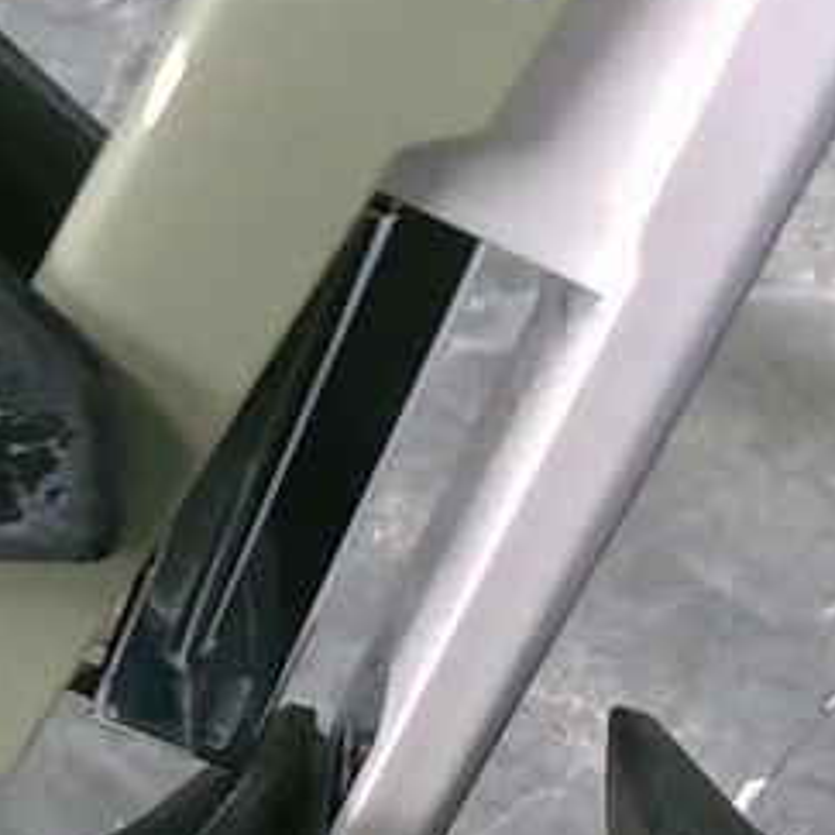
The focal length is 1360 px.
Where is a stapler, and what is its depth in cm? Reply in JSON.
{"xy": [558, 12], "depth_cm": 8.3}
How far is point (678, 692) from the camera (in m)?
0.306
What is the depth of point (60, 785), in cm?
38.2
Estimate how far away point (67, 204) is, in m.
0.115
